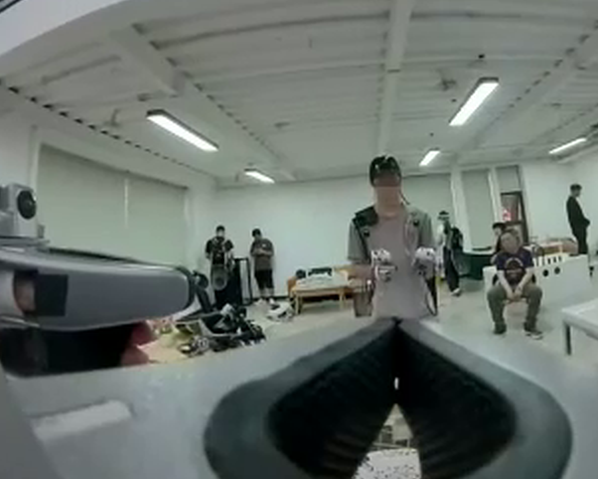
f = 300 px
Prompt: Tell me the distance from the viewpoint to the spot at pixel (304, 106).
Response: 3.25 m

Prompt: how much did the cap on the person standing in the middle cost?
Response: can't tell from the photo

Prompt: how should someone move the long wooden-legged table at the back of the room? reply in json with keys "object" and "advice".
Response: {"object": "table at the back", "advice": "clear the things off the top first, then lift it from both ends with two people"}

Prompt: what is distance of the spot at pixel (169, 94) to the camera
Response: 2.46 m

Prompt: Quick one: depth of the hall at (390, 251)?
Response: 1.62 m

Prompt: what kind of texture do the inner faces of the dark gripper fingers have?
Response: ridged, with rows of grooves

